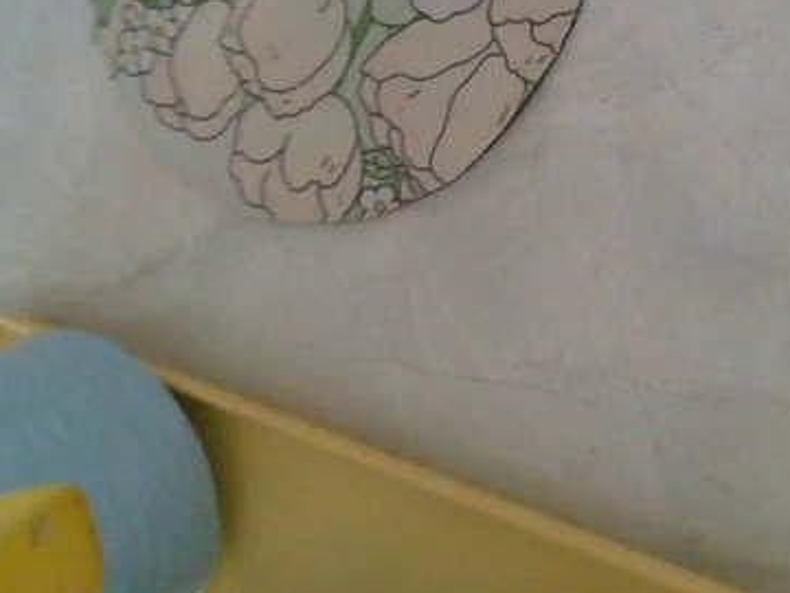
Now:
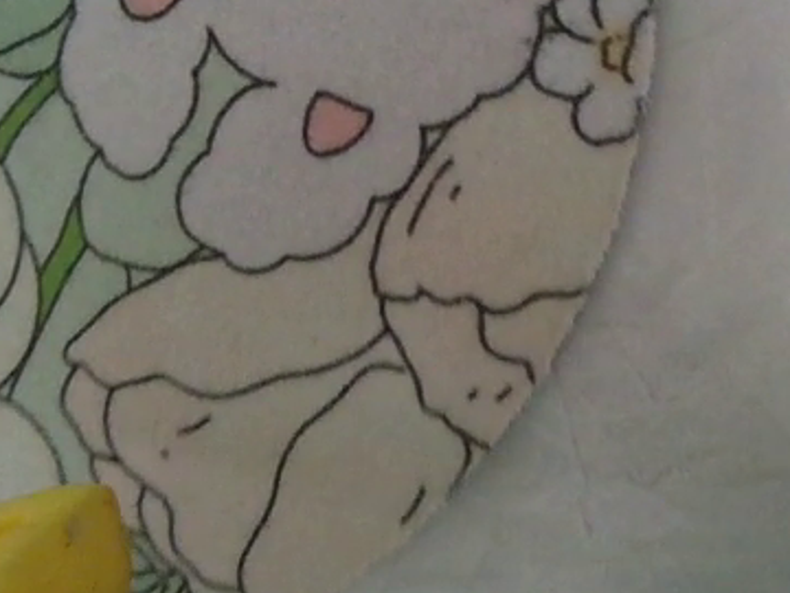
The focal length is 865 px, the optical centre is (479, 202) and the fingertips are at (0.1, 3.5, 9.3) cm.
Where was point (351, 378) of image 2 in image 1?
[479, 62]
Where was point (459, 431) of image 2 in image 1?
[522, 78]
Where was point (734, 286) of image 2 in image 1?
[636, 4]
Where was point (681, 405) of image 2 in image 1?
[617, 61]
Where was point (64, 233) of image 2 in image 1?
[363, 15]
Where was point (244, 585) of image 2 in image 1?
[432, 166]
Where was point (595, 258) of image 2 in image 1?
out of view
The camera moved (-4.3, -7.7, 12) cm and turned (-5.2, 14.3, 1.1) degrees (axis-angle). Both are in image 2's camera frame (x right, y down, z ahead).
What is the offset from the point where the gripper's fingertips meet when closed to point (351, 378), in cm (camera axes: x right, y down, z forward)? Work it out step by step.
Match in image 1: (479, 62)
Lens distortion: small
Without the rotation = (479, 62) rotated by (5.2, -14.3, -1.1) degrees = (253, -24)
Parallax in y = -24 - 378 = -402 px
Pixels from centre = -24 - 202 = -226 px
Depth = (focal length × move down - pixels from centre × move ahead) / parallax = (865 × (-7.7) - (-226) × 12) / (-402) = (-6660.5 - (-2712)) / (-402) = -3948.5 / (-402) = 9.8 cm
Right of the camera = (x - centre x) × depth / focal length = (351 - 479) × 9.8 / 865 = -1.5 cm
Down from the camera = (y - centre y) × depth / focal length = (378 - 202) × 9.8 / 865 = 2.0 cm
Offset = (right, down, depth) - fingertips = (-1.5, 2.0, 9.8) - (0.1, 3.5, 9.3) = (-1.6, -1.5, 0.5) cm
Would closing now pinch that exact spot? maybe
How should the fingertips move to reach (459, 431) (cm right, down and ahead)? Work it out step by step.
Match in image 1: (522, 78)
Lens distortion: small
Without the rotation = (522, 78) rotated by (5.2, -14.3, -1.1) degrees = (299, -6)
Parallax in y = -6 - 431 = -437 px
Pixels from centre = -6 - 202 = -208 px
Depth = (focal length × move down - pixels from centre × move ahead) / parallax = (865 × (-7.7) - (-208) × 12) / (-437) = (-6660.5 - (-2496)) / (-437) = -4164.5 / (-437) = 9.5 cm
Right of the camera = (x - centre x) × depth / focal length = (459 - 479) × 9.5 / 865 = -0.2 cm
Down from the camera = (y - centre y) × depth / focal length = (431 - 202) × 9.5 / 865 = 2.5 cm
Offset = (right, down, depth) - fingertips = (-0.2, 2.5, 9.5) - (0.1, 3.5, 9.3) = (-0.3, -1.0, 0.2) cm
Would closing now pinch that exact spot? maybe
